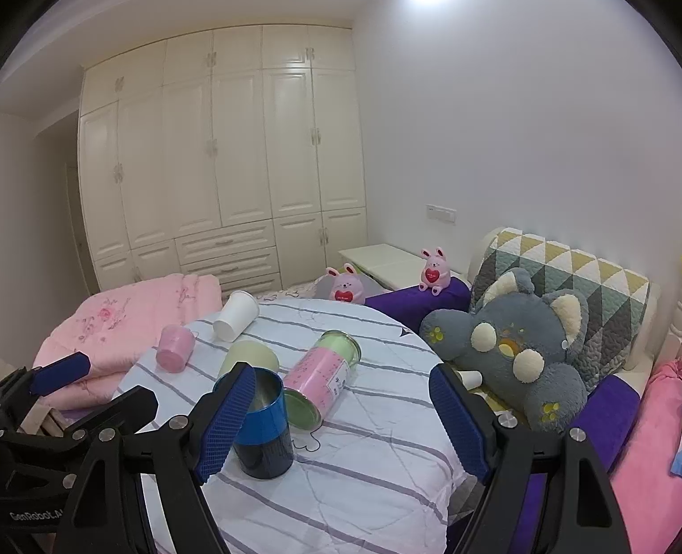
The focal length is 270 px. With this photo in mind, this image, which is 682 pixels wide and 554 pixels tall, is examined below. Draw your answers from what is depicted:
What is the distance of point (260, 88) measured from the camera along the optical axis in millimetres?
1657

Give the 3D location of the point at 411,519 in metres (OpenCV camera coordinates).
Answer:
(0.066, 0.222, 0.173)

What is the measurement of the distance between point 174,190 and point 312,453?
6.661ft

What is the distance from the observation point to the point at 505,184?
973 mm

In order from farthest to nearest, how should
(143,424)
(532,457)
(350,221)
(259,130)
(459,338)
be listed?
(350,221)
(259,130)
(459,338)
(143,424)
(532,457)

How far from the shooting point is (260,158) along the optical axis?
6.065 feet

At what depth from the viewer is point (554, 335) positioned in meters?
0.555

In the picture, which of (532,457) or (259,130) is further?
(259,130)

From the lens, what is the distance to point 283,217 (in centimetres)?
205.5

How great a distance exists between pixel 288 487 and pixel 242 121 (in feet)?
6.998

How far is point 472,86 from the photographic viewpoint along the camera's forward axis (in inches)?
37.38

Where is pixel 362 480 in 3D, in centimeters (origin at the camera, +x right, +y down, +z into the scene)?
(2.1, 19.8, 21.5)

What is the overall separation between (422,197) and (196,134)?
1634 millimetres

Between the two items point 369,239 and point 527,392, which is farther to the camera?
point 369,239

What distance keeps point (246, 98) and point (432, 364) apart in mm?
2119

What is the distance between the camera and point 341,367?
1.077ft

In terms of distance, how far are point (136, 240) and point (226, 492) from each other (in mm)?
2108

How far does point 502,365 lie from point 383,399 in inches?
20.53

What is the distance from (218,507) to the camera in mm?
175

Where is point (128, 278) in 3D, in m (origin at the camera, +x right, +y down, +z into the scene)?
(-1.668, -0.021, 1.689)

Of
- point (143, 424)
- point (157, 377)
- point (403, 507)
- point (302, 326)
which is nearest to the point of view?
point (143, 424)

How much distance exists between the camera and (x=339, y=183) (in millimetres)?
2136

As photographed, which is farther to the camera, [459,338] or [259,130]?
[259,130]
